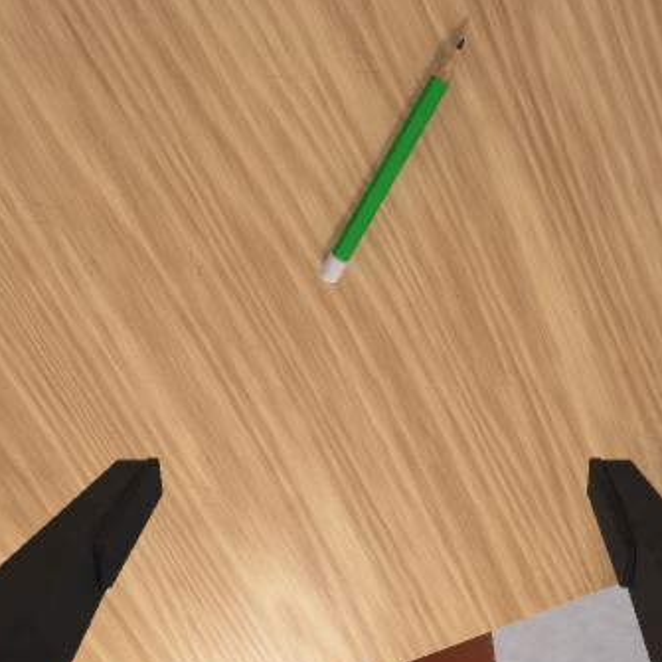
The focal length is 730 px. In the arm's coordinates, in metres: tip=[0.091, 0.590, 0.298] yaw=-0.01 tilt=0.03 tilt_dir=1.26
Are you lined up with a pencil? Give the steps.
Pencil: pixel (390, 168)
Spot straight below the gripper: (396, 239)
Gap right in the picture ≈ -0.002 m
Gap up in the picture ≈ 0.036 m
Picture right, in the arm's axes = (cos(yaw), sin(yaw)) = (cos(-0.01), sin(-0.01)) = (1.000, -0.010)
Picture up, in the arm's axes = (-sin(yaw), cos(yaw)) = (0.010, 1.000)
Move = gap right × picture right + gap up × picture up = -0.002 × (1.000, -0.010) + 0.036 × (0.010, 1.000) = (-0.002, 0.036) m
Target = tip + move = (0.091, 0.590) + (-0.002, 0.036) = (0.089, 0.626) m
Length of the move = √((-0.002)² + 0.036²) = 0.036 m
Lined up (within 0.02 m)? 0.036 ≥ 0.02, so no
